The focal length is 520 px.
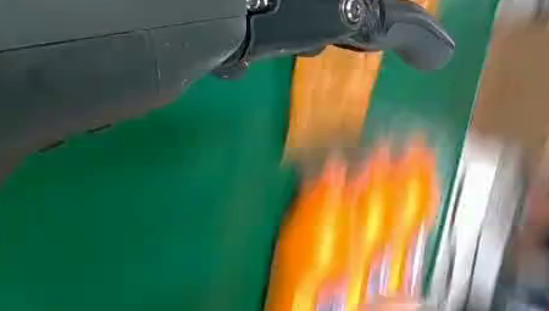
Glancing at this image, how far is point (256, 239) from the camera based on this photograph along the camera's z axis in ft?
1.348

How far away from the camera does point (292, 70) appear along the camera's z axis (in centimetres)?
38.4

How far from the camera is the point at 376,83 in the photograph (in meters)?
0.479

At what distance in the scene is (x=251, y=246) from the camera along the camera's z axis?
0.408 meters

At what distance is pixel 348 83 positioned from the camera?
440 millimetres

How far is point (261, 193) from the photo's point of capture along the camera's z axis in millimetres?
398

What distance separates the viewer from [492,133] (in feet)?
2.463

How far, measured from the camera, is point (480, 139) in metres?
0.758

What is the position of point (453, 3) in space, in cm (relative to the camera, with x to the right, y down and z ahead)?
(19.1, -16.3, 55.5)

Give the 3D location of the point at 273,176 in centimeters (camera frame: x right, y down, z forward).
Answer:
(0.0, 1.6, 40.2)

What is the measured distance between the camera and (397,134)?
54.9cm

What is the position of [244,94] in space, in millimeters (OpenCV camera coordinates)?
(-19, -40, 353)
